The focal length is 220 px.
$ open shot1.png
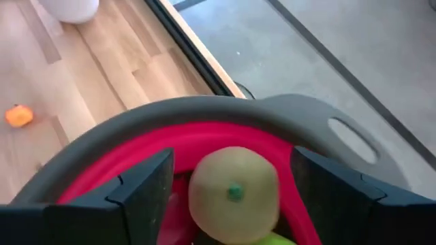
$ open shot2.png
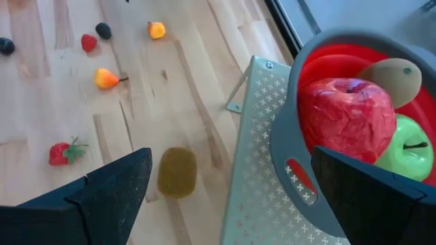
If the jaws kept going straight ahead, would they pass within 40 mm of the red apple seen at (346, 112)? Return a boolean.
false
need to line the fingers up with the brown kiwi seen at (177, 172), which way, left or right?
left
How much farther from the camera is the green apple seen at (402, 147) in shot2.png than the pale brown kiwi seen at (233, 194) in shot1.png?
96 mm
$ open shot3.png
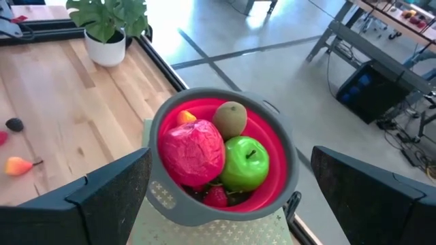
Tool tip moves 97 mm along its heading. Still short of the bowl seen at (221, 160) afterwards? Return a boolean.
true
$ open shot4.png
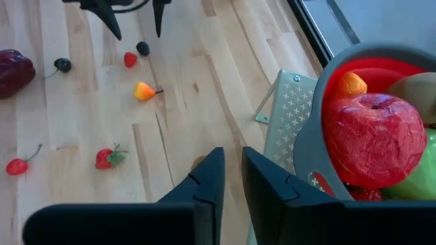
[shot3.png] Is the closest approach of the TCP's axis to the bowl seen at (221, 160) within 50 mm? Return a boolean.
false
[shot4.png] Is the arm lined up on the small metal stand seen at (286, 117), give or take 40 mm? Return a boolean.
false
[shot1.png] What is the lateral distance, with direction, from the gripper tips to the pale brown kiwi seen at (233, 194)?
left: 3 mm
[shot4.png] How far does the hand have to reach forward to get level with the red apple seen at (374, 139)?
47 mm
